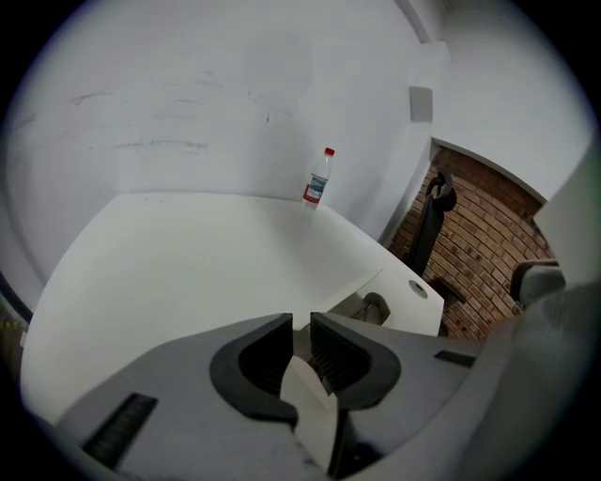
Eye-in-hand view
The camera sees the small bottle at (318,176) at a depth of 45.1 centimetres.
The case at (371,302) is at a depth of 20.4 centimetres.
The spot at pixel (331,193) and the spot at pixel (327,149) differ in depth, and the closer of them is the spot at pixel (327,149).
